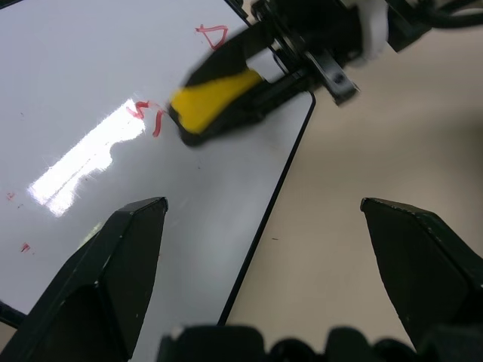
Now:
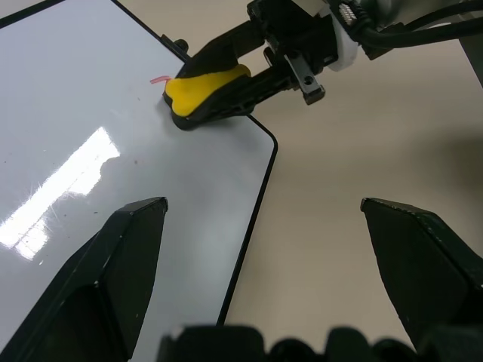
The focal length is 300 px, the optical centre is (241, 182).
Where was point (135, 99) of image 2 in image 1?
[198, 42]
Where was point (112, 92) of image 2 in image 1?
[180, 33]
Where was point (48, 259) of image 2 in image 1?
[135, 153]
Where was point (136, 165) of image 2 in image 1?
hidden
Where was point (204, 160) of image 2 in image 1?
hidden
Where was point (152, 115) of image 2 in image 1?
hidden
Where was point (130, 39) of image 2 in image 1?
out of view
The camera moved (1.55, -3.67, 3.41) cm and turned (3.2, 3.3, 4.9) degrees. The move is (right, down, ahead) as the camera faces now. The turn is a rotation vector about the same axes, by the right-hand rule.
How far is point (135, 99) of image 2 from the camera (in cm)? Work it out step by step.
In image 1: (198, 42)
Lens distortion: small
With the camera's turn undone = (198, 42) rotated by (-3.2, -3.3, -4.9) degrees = (170, 65)
Disparity in x = 170 - 135 = 35 px
Pixels from centre = 170 - 241 = -71 px
Depth = (focal length · move right - pixels from centre · move ahead) / disparity = (300 · 1.55 - (-71) · 3.41) / 35 = (465 - (-242.11)) / 35 = 707.11 / 35 = 20.2 cm
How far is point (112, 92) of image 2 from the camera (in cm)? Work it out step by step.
In image 1: (180, 33)
Lens distortion: small
With the camera's turn undone = (180, 33) rotated by (-3.2, -3.3, -4.9) degrees = (152, 58)
Disparity in x = 152 - 112 = 40 px
Pixels from centre = 152 - 241 = -89 px
Depth = (focal length · move right - pixels from centre · move ahead) / disparity = (300 · 1.55 - (-89) · 3.41) / 40 = (465 - (-303.49)) / 40 = 768.49 / 40 = 19.2 cm
